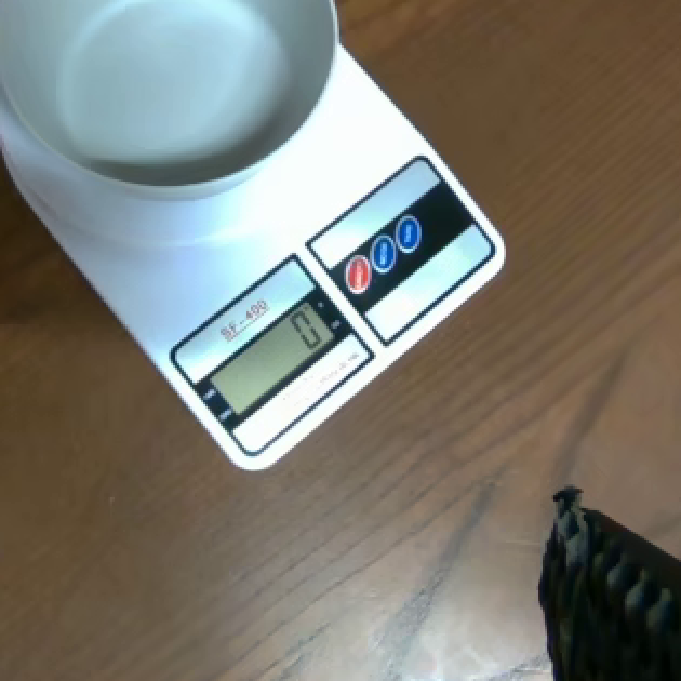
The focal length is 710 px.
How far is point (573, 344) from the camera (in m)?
0.318
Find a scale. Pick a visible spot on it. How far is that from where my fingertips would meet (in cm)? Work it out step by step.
Where the fingertips would meet: at (262, 547), depth ≈ 9.5 cm
Scale: at (275, 279), depth ≈ 29.4 cm
Ahead = object depth − fingertip depth = 29.4 − 9.5 = 19.9 cm
Right of the fingertips ≈ 0.4 cm
Down from the fingertips ≈ -4.2 cm
Total distance = √(ahead² + right² + down²) = √(19.9² + 0.4² + (-4.2)²) = 20.3 cm
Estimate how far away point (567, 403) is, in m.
0.312
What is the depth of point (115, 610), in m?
0.284
